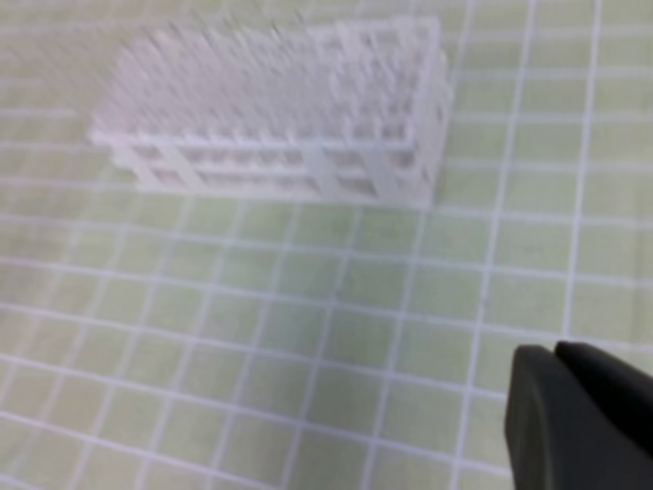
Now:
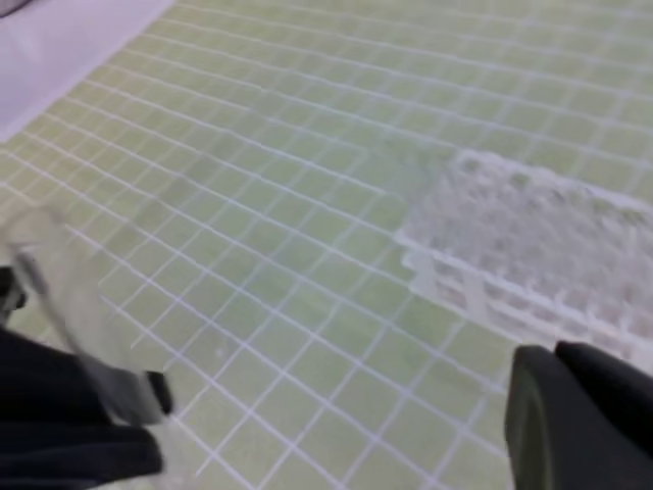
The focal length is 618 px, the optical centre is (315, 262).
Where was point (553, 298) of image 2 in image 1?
[232, 135]
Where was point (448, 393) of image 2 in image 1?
[192, 264]
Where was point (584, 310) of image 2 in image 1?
[257, 136]
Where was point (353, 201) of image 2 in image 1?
[68, 132]
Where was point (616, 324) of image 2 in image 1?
[285, 137]
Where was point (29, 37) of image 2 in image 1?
out of view
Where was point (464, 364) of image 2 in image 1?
[201, 234]
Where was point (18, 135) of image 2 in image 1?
out of view
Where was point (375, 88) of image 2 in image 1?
[64, 21]
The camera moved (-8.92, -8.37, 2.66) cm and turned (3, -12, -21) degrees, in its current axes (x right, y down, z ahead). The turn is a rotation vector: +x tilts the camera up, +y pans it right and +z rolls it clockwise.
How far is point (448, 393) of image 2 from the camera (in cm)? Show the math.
In image 1: (192, 264)
Lens distortion: small
Without the rotation = (192, 264) rotated by (-3, 12, 21) degrees = (322, 275)
Shift in x = 322 - 448 = -126 px
Pixels from centre = 322 - 315 = 7 px
Depth = (focal length × move right - pixels from centre × move ahead) / shift = (618 × (-8.92) - 7 × 2.66) / (-126) = (-5512.56 - 18.62) / (-126) = -5531.18 / (-126) = 43.9 cm
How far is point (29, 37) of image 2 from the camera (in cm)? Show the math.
In image 1: out of view, so can't triangulate
Estimated depth ≈ 107.5 cm
